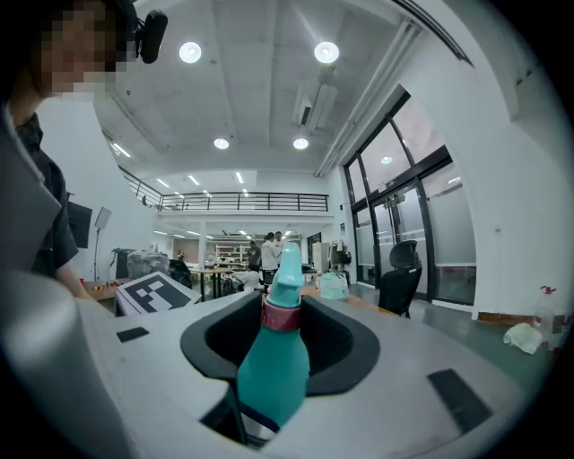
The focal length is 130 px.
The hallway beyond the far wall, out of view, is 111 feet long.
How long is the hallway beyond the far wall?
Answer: 111 feet
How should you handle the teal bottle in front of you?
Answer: Grip its body gently and keep it upright.
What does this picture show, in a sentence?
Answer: It shows a teal bottle up close between gripper parts, in a bright, high-ceilinged workspace with people, tables and an office chair.
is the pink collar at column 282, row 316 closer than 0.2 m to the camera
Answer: yep
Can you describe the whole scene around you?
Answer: A teal bottle with a reddish-pink collar stands upright right in front of the camera, with pale grey and black gripper parts around it. Behind it is a large white room with a high ceiling, round lights, a railed upper level and tall dark-framed glass doors on the right. A person is close by on the left, and a few more people stand in the background near some tables.
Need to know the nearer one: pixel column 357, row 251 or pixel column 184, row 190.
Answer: pixel column 357, row 251
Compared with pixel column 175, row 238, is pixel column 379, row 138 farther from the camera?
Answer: nope
